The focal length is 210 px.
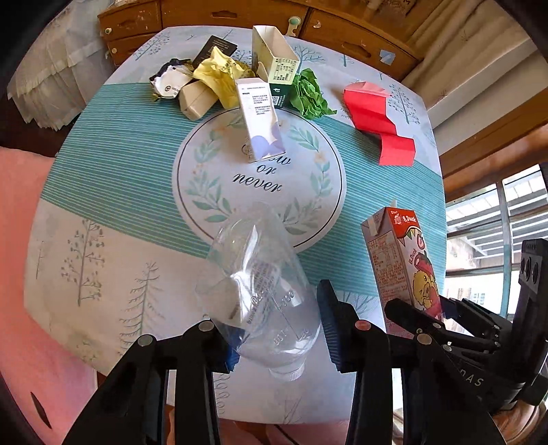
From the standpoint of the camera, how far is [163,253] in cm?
19.1

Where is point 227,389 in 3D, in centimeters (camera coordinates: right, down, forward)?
(-5.9, 16.6, 17.5)

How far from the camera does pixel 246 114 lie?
0.178 meters

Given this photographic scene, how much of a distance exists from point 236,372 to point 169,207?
7.40 inches

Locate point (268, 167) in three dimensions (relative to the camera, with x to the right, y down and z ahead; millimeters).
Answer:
(-16, -76, 232)

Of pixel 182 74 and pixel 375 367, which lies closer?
pixel 375 367

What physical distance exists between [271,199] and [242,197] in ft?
0.103

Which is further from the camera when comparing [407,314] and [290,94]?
[290,94]

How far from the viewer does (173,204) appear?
0.662 ft

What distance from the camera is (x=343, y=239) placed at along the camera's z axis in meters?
0.235

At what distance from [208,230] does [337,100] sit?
27.6 centimetres

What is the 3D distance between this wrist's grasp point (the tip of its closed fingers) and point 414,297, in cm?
10.5

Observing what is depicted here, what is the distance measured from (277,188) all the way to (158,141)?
16.3cm

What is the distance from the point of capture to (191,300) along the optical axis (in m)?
0.188

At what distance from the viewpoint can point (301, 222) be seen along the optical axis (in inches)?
8.98

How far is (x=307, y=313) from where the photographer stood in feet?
0.366

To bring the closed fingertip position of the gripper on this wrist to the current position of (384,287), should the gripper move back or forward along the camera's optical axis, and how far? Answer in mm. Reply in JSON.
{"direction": "forward", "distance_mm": 34}

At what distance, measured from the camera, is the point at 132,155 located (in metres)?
0.199

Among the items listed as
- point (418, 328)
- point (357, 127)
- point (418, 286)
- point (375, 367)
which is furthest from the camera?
point (357, 127)

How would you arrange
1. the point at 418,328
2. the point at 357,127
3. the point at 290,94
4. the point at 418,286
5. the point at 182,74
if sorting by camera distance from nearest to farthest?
the point at 418,328 → the point at 418,286 → the point at 182,74 → the point at 290,94 → the point at 357,127

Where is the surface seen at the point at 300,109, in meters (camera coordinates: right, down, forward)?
(0.023, -0.161, 0.239)

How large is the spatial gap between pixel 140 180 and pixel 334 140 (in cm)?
25.1

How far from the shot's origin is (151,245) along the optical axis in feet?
0.620

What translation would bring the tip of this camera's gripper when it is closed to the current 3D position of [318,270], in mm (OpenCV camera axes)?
(38, 5, 91)

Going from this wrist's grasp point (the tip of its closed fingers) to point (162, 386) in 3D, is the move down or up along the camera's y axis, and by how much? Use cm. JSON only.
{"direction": "down", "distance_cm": 2.1}

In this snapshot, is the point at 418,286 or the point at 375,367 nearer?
the point at 375,367

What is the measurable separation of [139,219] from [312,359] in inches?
9.51
